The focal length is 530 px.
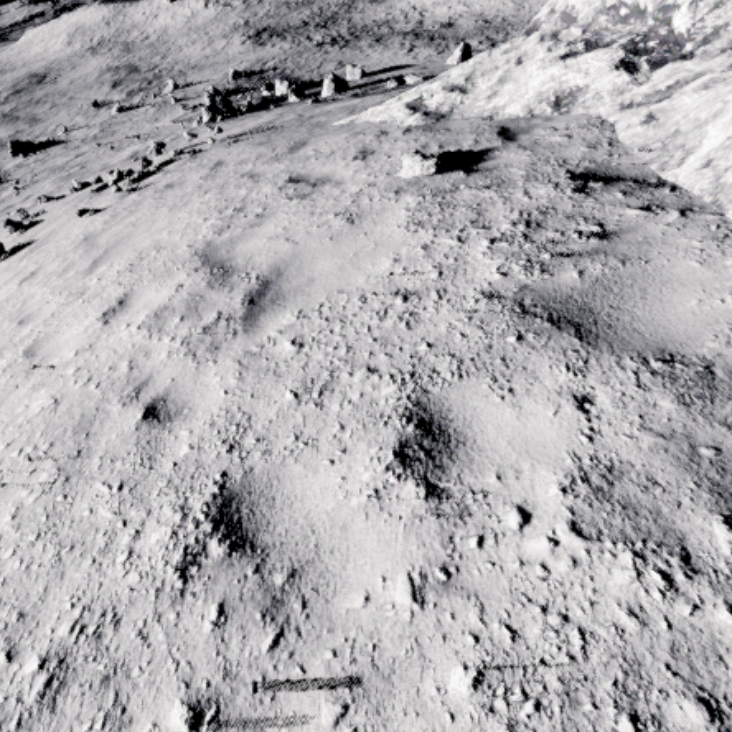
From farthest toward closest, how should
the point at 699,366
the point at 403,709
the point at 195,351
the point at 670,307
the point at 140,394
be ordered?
1. the point at 195,351
2. the point at 140,394
3. the point at 670,307
4. the point at 699,366
5. the point at 403,709

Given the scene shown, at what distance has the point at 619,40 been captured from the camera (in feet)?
22.4

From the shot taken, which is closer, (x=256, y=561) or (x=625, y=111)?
(x=256, y=561)

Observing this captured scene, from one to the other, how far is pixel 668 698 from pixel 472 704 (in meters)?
0.56

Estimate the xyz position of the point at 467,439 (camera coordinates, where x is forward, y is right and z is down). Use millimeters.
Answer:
(2681, 479, 347)

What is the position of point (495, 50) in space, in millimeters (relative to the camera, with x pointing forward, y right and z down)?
(8908, 2164, -5406)

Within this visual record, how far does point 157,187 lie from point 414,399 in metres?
9.58

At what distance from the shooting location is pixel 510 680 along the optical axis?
6.06ft

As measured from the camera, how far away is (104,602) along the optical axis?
2.52 meters

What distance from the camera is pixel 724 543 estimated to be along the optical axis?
200 cm

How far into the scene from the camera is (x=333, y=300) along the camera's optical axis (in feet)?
13.6

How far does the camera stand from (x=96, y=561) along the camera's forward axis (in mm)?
2739

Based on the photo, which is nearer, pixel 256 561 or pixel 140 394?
pixel 256 561

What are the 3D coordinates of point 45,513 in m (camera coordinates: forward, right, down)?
(3.16, -2.00, 0.91)

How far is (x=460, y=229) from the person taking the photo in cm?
448

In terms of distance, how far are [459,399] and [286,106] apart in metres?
31.0

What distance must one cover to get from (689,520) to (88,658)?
99.3 inches

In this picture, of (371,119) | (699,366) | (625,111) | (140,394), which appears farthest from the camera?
(371,119)

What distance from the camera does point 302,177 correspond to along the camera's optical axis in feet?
24.3

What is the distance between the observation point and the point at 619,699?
5.70ft

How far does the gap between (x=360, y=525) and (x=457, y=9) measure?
6856cm

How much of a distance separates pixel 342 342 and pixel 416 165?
313 cm

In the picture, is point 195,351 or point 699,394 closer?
point 699,394
